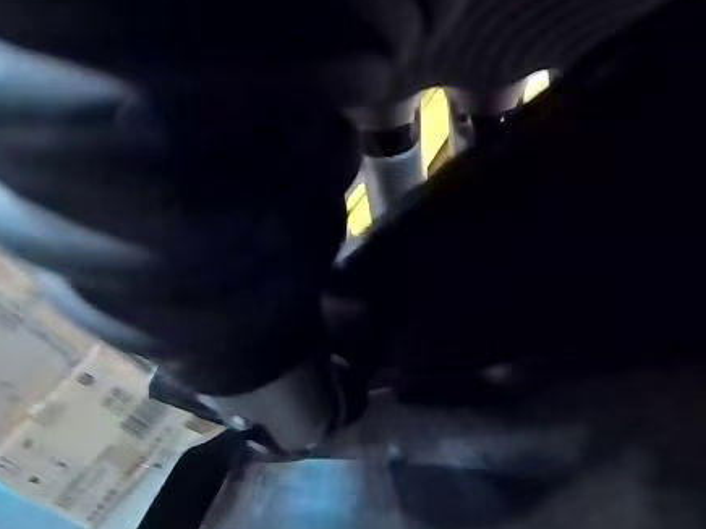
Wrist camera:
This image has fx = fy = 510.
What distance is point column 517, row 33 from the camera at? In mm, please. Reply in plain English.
The camera is separated from point column 517, row 33 by 85 mm.
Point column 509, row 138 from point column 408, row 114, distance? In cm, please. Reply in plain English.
The direct distance between point column 509, row 138 and point column 408, row 114 works out to 4.1 cm.
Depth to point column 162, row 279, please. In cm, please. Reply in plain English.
The camera is separated from point column 162, row 279 by 6.9 cm.
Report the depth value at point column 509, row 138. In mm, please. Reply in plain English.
Point column 509, row 138 is at a depth of 88 mm.
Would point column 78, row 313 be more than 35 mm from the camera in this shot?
Yes
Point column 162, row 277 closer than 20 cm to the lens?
Yes
